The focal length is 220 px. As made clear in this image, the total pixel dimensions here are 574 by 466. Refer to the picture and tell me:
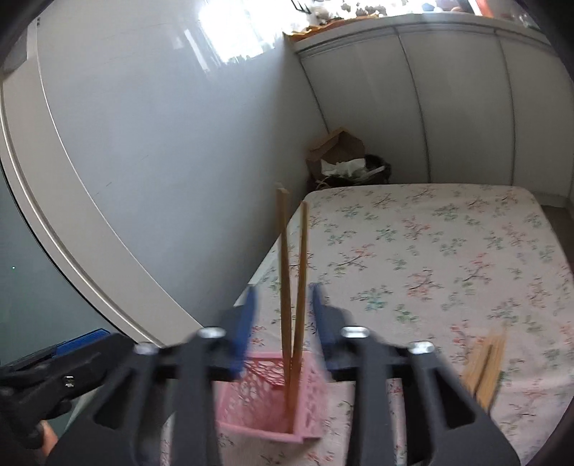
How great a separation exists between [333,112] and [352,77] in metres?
0.173

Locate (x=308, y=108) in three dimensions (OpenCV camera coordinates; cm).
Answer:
(9.6, -48.1, 72.0)

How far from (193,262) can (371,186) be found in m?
0.423

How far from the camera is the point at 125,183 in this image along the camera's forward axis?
29.2cm

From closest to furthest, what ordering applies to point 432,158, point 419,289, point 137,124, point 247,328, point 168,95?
point 247,328
point 419,289
point 137,124
point 168,95
point 432,158

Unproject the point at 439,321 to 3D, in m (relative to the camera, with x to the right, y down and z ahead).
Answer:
(0.191, 0.102, 0.205)

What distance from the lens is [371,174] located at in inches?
22.68

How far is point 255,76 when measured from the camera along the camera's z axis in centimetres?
49.8

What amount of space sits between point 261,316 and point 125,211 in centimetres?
28.1

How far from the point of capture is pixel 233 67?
17.06 inches

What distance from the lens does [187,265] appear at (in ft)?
1.322

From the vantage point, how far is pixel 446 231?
0.295 meters

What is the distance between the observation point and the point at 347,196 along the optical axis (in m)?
0.481

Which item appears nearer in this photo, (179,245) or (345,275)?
(345,275)

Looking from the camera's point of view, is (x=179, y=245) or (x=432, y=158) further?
(x=432, y=158)

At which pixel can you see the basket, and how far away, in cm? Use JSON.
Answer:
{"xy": [265, 402], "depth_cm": 19.2}

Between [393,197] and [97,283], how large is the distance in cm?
51.0

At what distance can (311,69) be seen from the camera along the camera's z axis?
2.185 ft
